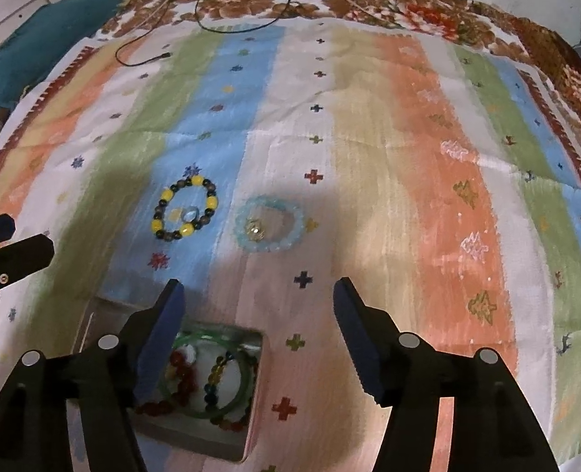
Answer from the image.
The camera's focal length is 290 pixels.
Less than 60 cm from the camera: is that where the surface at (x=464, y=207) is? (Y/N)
Y
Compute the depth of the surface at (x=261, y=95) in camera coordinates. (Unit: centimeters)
around 38.6 cm
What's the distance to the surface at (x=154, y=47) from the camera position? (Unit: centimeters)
around 49.1 cm
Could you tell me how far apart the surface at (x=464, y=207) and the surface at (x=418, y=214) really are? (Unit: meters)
around 0.067 m
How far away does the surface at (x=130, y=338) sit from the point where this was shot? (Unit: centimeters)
around 7.4 cm
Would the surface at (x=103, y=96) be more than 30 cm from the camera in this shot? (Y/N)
Y
